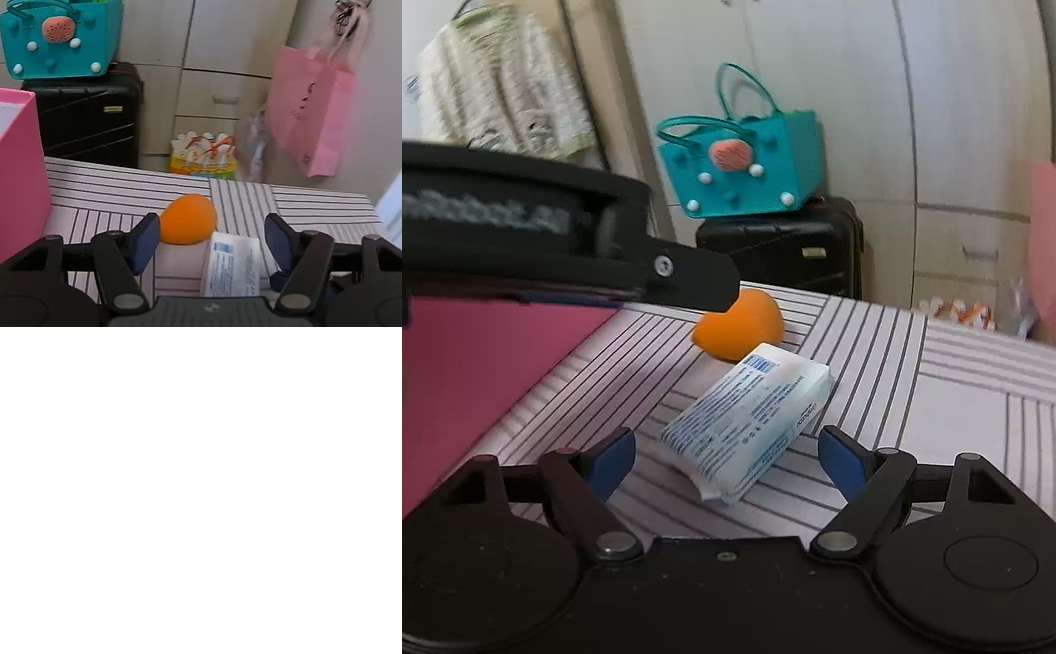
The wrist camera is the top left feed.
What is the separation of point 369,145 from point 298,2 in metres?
0.625

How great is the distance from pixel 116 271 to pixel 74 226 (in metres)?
0.171

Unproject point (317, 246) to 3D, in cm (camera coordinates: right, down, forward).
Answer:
(4.1, 2.9, 9.2)

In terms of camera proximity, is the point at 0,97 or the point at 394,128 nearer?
the point at 0,97

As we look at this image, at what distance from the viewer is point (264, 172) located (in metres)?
1.045

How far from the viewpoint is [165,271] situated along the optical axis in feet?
0.698

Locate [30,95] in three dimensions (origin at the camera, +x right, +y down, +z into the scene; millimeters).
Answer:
(-116, -45, 165)

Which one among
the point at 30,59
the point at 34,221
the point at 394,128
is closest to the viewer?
the point at 34,221

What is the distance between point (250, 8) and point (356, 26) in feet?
1.296

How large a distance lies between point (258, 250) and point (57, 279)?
0.181 m

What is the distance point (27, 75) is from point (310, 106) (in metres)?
0.746

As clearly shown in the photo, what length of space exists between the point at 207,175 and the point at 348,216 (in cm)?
79.7

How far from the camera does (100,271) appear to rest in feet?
0.251

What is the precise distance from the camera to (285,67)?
29.72 inches

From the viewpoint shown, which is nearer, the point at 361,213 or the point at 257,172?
the point at 361,213

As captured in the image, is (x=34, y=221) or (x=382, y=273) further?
(x=34, y=221)

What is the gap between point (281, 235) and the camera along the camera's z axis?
0.398 ft

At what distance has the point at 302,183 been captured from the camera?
0.777 metres

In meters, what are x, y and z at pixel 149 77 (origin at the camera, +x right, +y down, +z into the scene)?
(-0.176, -0.288, 0.923)

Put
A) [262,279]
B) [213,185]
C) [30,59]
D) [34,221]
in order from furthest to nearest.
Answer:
[30,59] > [213,185] > [262,279] > [34,221]

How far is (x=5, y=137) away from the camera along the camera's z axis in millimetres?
135

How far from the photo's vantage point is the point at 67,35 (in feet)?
1.917

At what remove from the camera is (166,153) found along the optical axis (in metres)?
1.145
